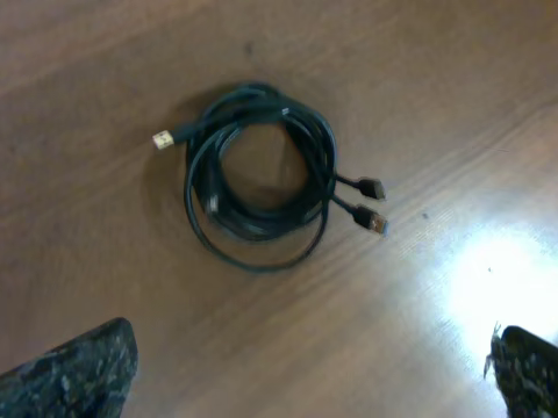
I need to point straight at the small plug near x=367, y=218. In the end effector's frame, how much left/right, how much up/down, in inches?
1.4 to the right, 2.9 down

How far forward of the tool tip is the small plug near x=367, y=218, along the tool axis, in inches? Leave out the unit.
8.2

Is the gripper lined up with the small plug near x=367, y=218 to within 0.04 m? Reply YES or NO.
NO

